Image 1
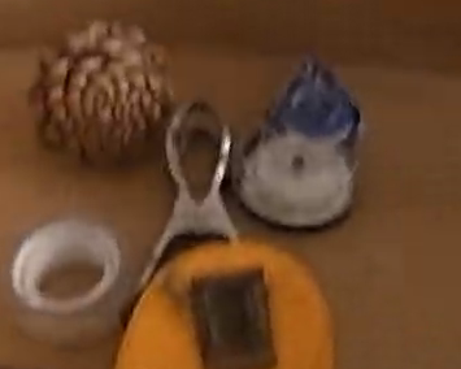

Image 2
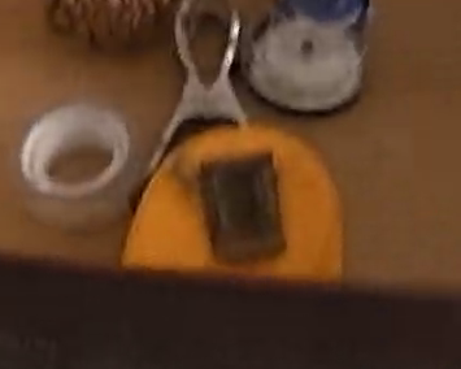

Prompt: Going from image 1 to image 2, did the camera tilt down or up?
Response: down

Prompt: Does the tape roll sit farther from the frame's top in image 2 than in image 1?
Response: no

